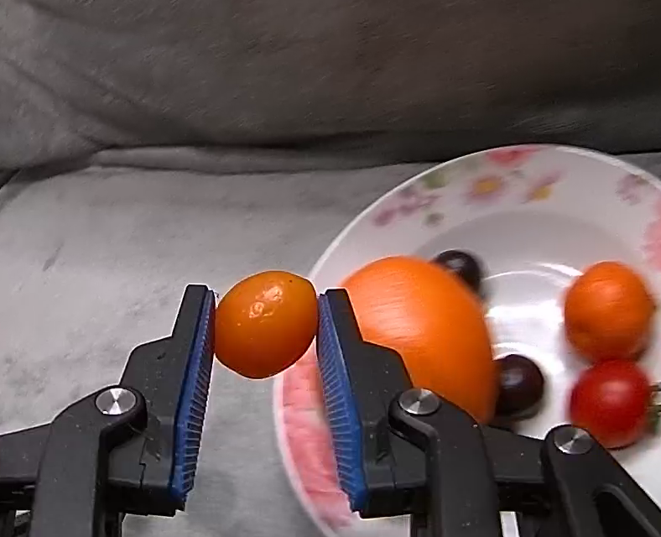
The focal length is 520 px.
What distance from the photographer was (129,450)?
0.073 metres

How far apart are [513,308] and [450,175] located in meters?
0.064

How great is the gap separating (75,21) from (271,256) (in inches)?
6.67

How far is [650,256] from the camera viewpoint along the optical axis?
0.176m

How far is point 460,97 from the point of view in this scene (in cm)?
21.5

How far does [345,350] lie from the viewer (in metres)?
0.102

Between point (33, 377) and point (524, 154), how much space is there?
1.010 feet

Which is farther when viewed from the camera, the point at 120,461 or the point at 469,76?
the point at 469,76

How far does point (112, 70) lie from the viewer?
10.09 inches

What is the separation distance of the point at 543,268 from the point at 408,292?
78 mm

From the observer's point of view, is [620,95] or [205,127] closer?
[620,95]

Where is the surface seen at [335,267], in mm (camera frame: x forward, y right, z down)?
(221, 2, -1)

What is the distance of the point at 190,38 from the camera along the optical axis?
0.727 feet

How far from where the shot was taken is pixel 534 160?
207mm

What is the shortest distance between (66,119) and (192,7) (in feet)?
0.638

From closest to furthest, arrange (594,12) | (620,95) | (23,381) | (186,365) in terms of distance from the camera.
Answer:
(186,365) < (594,12) < (620,95) < (23,381)

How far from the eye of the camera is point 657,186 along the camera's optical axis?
17.4 cm

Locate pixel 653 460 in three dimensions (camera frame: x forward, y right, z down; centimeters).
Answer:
(14.3, 11.1, 7.0)

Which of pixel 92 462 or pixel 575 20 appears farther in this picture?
pixel 575 20

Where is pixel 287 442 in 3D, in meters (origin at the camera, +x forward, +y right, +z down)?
(0.185, -0.014, 0.065)

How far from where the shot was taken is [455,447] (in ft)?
0.248

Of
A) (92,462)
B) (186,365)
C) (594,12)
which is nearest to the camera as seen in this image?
(92,462)

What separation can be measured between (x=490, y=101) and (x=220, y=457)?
199 millimetres
